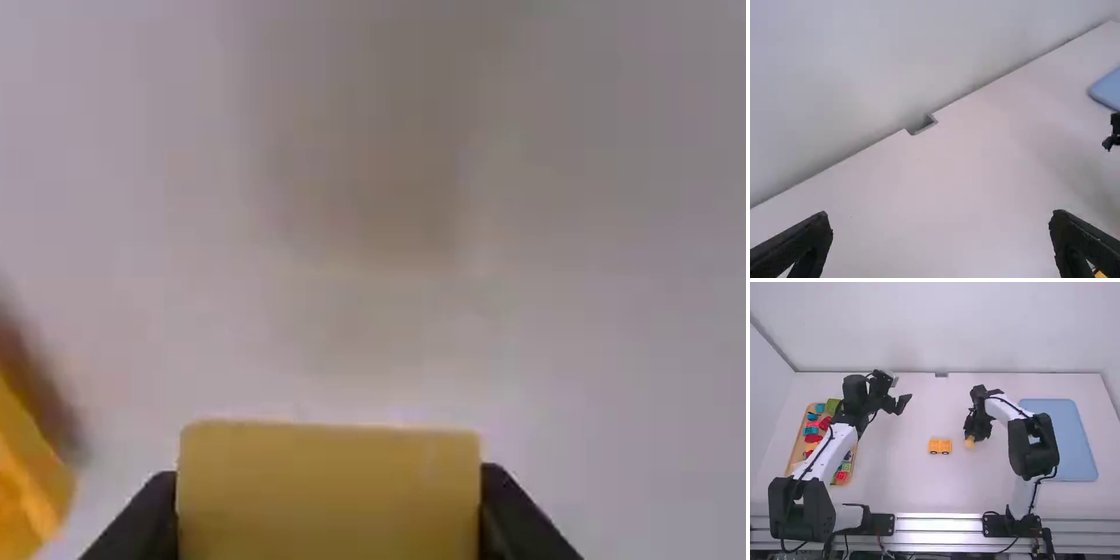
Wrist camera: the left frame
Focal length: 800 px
distance from the yellow block at <330, 522> to the surface at <47, 395> is roughly 0.108 m
In camera coordinates, the yellow block at <330, 522> has a depth of 0.081 m.
Of the surface at <278, 274> and the surface at <635, 508>, the camera is farther from the surface at <635, 508>.
The range from the camera to the surface at <47, 395> is 0.166 m.
In this image, the depth of the surface at <77, 309> is roughly 0.149 m.
The camera is separated from the surface at <272, 34> by 0.109 m.
The photo places the surface at <198, 182> at a depth of 0.127 m.
From the viewpoint of this photo, the surface at <217, 81> is 0.115 m away.
